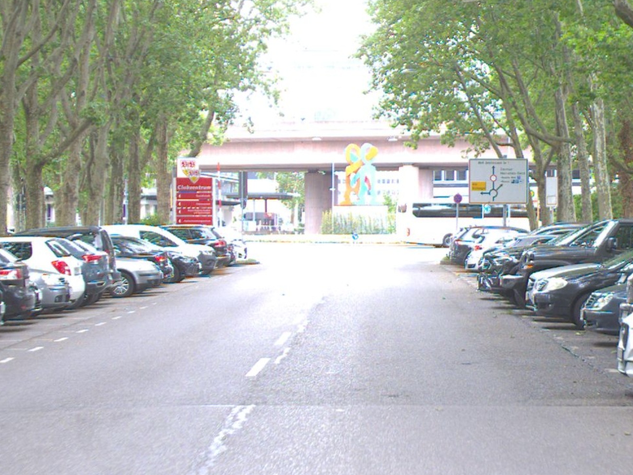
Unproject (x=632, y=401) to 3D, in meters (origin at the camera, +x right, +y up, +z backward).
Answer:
(2.82, -1.46, -20.00)

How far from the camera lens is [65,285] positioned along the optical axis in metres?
40.6

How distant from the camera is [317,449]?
1571 centimetres

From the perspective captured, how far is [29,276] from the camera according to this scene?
35553mm

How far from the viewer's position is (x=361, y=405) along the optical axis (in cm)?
1967

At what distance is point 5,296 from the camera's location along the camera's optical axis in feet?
100

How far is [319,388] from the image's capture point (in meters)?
21.8

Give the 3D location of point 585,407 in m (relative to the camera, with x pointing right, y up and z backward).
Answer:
(2.35, -1.48, -19.58)

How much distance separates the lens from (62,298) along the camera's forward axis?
38.9m

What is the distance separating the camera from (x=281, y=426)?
17.5 metres

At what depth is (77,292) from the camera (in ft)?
134
